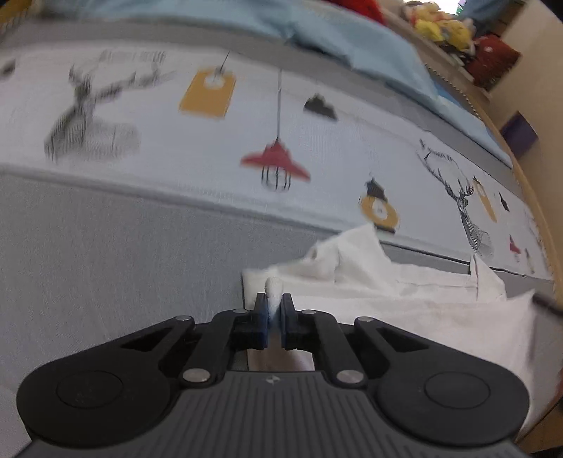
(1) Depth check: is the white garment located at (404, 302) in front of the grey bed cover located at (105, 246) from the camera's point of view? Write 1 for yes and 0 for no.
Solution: 0
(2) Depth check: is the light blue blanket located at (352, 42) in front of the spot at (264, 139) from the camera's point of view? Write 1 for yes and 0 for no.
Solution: 0
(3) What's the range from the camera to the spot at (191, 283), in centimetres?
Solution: Around 19.3 centimetres.
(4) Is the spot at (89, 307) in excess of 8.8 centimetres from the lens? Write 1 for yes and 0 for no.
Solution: 1
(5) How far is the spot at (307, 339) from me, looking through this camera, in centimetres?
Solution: Depth: 10.1 centimetres.
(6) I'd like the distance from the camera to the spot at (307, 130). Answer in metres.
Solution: I'd estimate 0.328 metres.
